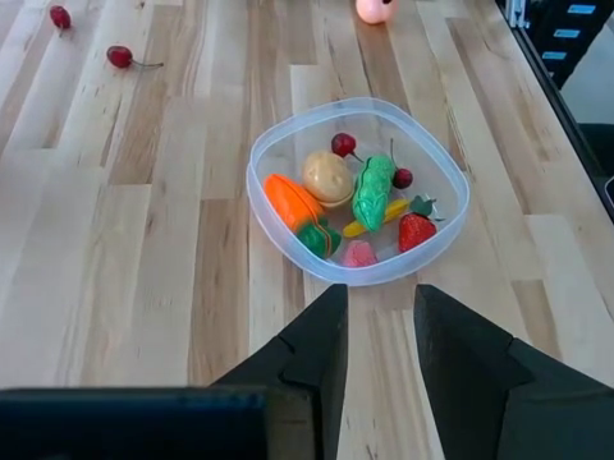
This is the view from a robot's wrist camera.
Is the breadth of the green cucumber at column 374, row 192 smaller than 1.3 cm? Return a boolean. false
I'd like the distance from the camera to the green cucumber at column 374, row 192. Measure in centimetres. around 35.0 cm
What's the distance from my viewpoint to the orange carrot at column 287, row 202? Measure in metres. around 0.335 m
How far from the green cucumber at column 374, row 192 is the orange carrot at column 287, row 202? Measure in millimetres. around 73 mm
